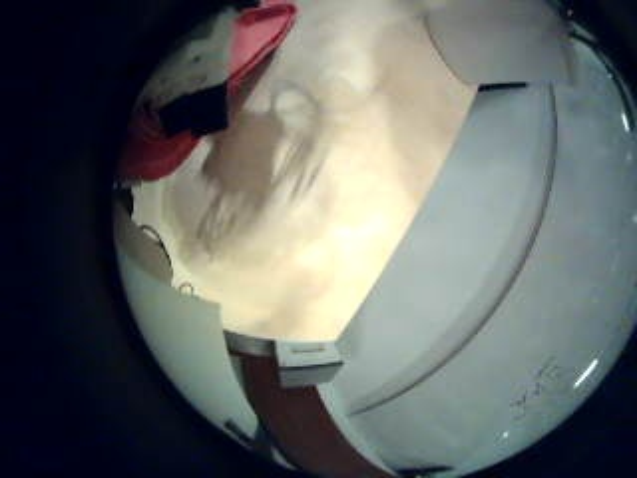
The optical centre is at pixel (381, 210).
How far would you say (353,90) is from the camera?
0.124 meters

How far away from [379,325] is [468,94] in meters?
0.992

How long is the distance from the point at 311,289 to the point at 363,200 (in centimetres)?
13.7

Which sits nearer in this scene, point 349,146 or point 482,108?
point 349,146

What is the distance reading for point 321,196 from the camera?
0.476 ft

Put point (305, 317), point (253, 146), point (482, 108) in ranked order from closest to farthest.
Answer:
point (253, 146) → point (305, 317) → point (482, 108)

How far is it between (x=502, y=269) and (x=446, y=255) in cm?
23.5

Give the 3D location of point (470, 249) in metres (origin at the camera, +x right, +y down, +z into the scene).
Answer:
(0.355, 0.158, 0.535)

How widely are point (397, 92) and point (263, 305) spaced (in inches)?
12.44

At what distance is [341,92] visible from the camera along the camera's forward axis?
11.9 cm

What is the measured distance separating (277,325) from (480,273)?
62.0 centimetres

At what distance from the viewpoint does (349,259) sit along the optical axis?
7.42 inches

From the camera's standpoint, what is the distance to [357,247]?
0.620ft

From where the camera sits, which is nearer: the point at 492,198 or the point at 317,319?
the point at 317,319

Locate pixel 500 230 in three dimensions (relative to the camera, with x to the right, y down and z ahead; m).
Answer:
(0.451, 0.075, 0.474)

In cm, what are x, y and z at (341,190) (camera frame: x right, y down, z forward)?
(-4.3, -2.1, 15.4)

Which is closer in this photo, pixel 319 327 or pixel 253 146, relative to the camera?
pixel 253 146

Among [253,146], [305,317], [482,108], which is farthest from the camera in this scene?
[482,108]

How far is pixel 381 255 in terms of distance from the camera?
0.711 feet

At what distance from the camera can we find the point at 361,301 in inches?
9.05

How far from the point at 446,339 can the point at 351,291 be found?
0.553m

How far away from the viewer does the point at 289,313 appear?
6.46 inches

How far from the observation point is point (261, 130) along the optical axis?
9.6 cm
